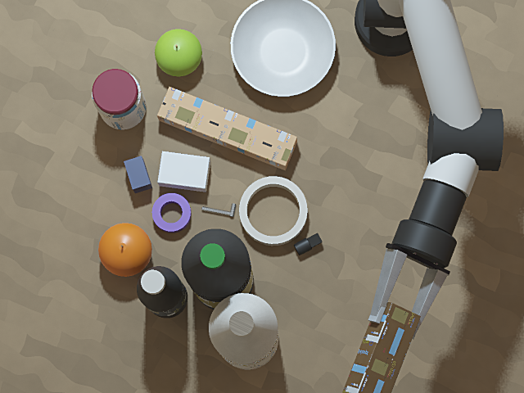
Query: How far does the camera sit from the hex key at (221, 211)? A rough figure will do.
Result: 2.1 m
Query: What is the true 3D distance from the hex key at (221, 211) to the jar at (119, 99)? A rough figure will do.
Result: 0.2 m
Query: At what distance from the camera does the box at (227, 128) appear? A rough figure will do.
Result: 2.1 m
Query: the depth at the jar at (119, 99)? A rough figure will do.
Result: 2.0 m
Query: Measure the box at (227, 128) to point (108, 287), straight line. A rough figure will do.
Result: 0.3 m
